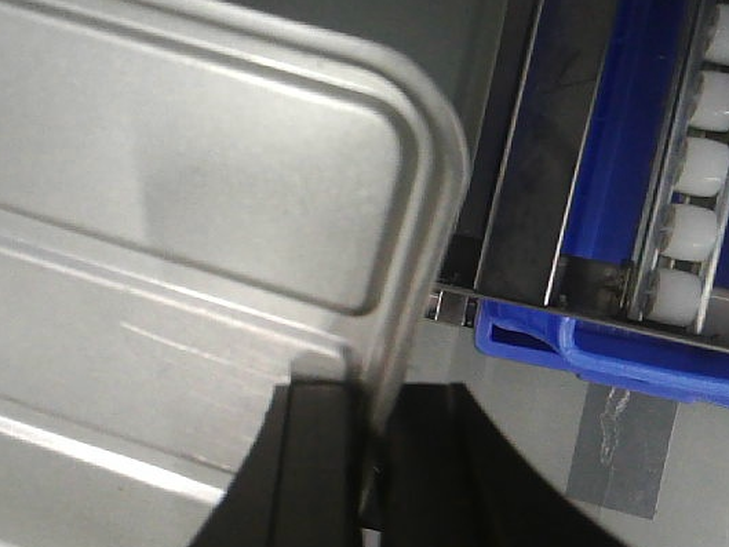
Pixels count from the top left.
Q1. I need to know which is nearer the camera, the spot at pixel (44, 237) or the spot at pixel (583, 303).
1: the spot at pixel (44, 237)
2: the spot at pixel (583, 303)
A1. 1

Q2. what is distance of the spot at pixel (675, 299) to the camera
1: 0.043m
2: 0.165m
3: 0.084m
4: 0.324m
A2. 4

Q3. Estimate depth: the spot at pixel (706, 66).
1: 0.229m
2: 0.328m
A3. 2

Q4. Which is nearest the camera out of the spot at pixel (500, 498) and the spot at pixel (728, 157)?
1: the spot at pixel (728, 157)
2: the spot at pixel (500, 498)
A4. 2

Q5. Camera distance of the spot at pixel (485, 265)?
1: 0.074m
2: 0.336m
3: 0.720m
4: 0.157m
A5. 2

